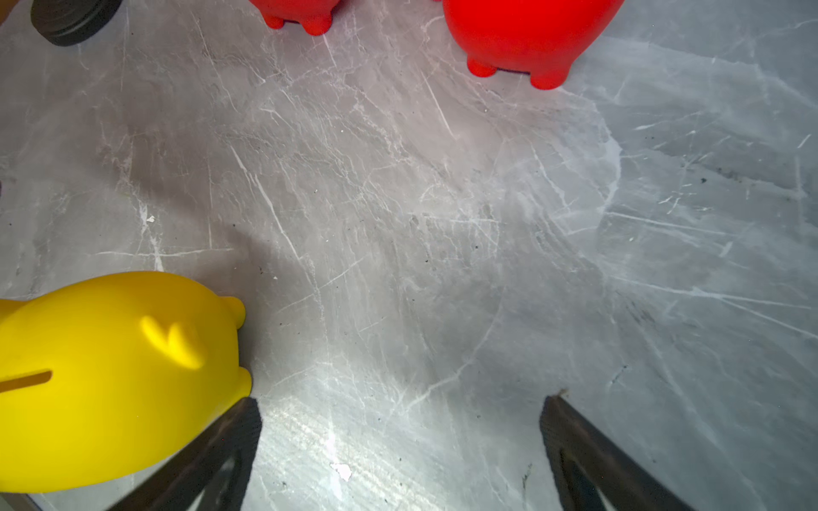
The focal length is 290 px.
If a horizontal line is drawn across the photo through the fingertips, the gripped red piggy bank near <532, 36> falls above it.
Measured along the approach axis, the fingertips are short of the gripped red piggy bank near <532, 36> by 14.2 cm.
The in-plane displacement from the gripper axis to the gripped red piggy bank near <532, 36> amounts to 7.7 cm to the right and 11.7 cm up.
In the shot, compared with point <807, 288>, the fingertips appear lower.
